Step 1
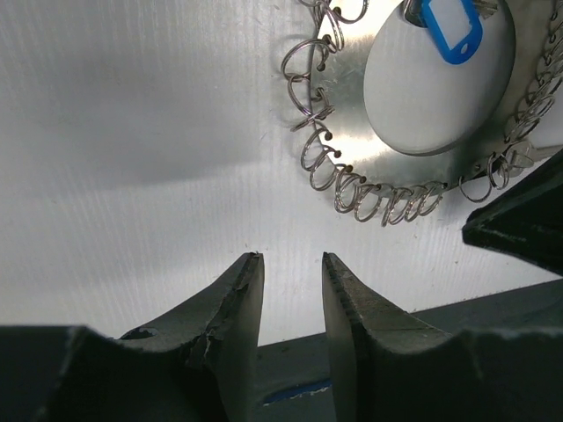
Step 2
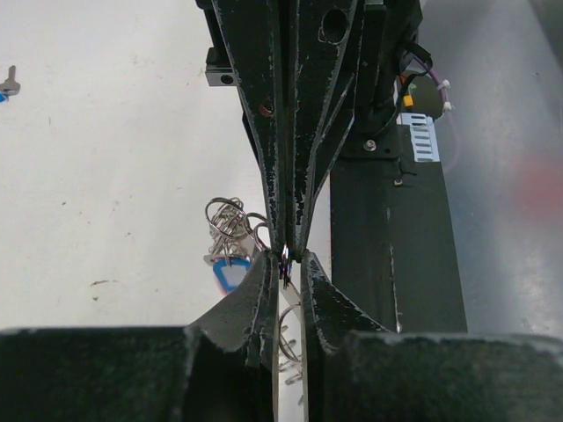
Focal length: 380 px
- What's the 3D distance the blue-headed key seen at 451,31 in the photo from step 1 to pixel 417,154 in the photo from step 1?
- approx 64mm
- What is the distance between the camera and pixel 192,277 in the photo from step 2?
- It's about 384mm away.
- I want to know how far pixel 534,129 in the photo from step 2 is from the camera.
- Looks like 454mm.
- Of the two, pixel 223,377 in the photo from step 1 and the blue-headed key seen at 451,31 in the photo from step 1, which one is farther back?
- The blue-headed key seen at 451,31 in the photo from step 1 is deeper.
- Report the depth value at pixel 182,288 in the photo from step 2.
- Looks like 379mm.
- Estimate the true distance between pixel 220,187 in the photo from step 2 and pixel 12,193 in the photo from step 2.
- The distance is about 232mm.
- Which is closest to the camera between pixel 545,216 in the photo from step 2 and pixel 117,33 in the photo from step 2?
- Pixel 545,216 in the photo from step 2 is closer.
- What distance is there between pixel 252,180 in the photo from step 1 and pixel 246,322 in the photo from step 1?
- Just about 105mm.
